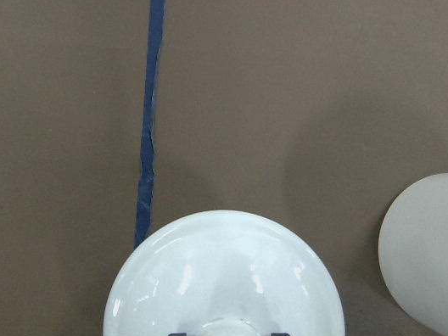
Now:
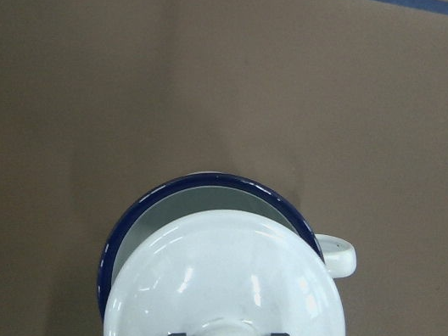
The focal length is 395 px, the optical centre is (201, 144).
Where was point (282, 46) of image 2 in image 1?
out of view
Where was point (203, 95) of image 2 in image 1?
[415, 90]
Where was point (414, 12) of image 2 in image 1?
out of view
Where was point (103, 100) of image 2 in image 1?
[310, 109]
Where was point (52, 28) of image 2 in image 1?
[240, 38]
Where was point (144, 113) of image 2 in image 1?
[356, 118]
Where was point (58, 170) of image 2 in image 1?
[272, 197]
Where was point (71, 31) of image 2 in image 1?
[262, 39]
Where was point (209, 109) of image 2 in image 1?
[424, 105]
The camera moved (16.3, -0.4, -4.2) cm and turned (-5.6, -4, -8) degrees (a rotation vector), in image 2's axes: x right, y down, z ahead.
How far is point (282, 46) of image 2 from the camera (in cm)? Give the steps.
In image 1: out of view, so can't triangulate
Depth by eye: about 28.8 cm
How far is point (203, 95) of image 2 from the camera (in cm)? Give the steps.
In image 1: (415, 90)
Lens distortion: small
Without the rotation = (415, 90) rotated by (5.6, 4, 8) degrees = (464, 81)
Parallax in x = 464 - 203 = 261 px
Pixels from centre = 464 - 201 = 263 px
Depth = (focal length * move right - pixels from centre * move ahead) / parallax = (395 * 16.3 - 263 * (-4.2)) / 261 = (6438.5 - (-1104.6)) / 261 = 7543.1 / 261 = 28.9 cm
